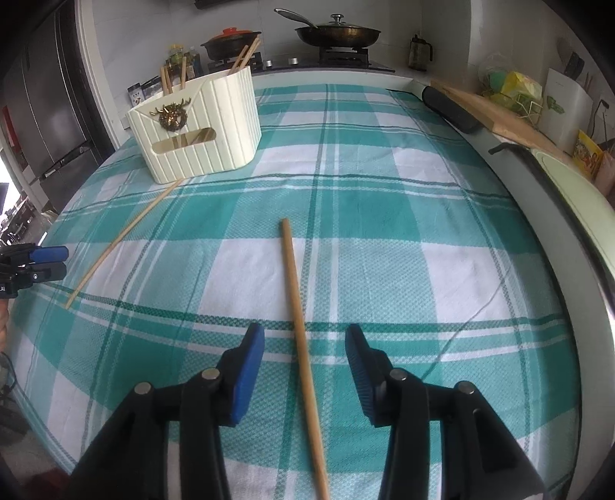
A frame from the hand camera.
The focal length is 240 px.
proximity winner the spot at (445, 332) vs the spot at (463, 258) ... spot at (445, 332)
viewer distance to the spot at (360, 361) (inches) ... 3.4
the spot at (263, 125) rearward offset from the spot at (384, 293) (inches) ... 8.1
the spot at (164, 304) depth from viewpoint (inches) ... 6.8
